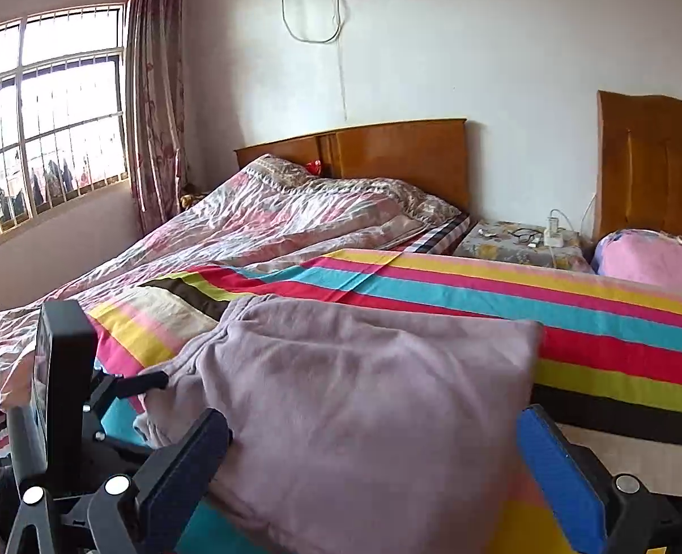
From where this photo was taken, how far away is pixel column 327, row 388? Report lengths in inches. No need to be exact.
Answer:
10
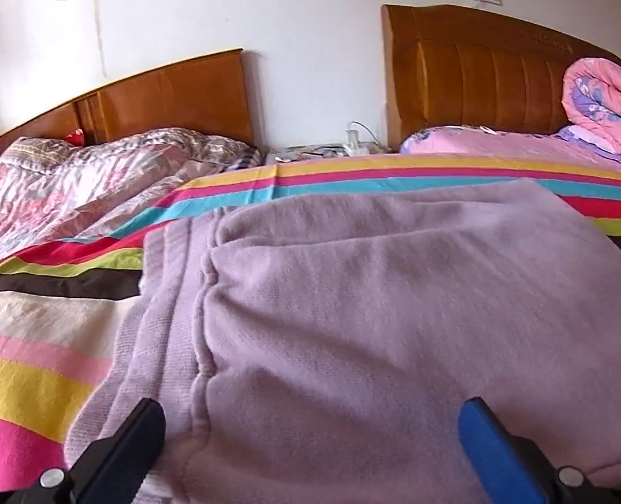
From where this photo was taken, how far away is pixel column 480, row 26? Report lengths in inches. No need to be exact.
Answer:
49
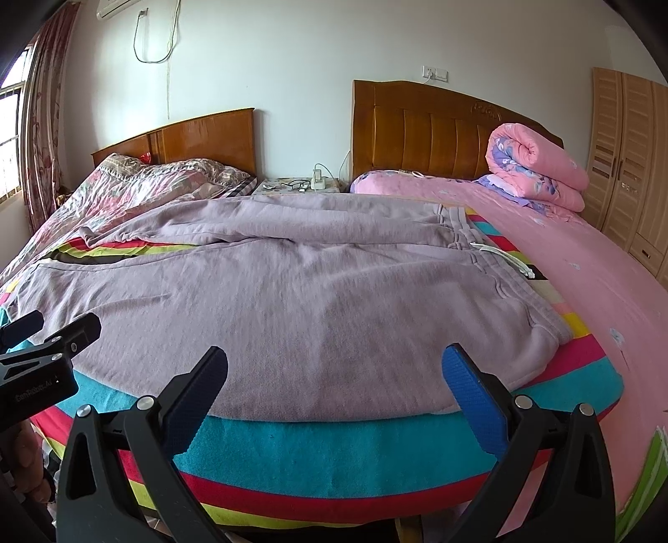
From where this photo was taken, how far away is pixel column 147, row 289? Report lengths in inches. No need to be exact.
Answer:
11
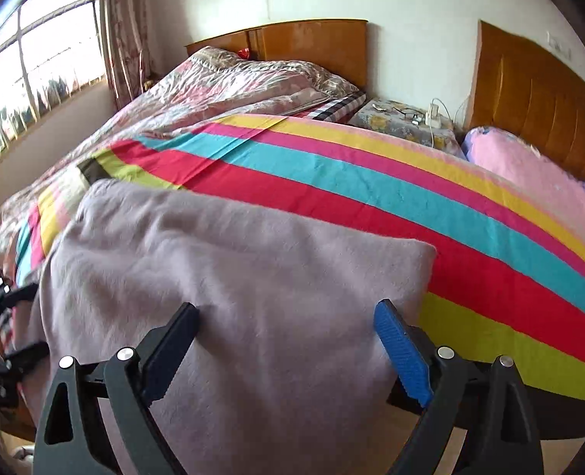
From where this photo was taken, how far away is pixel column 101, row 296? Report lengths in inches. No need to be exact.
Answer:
4
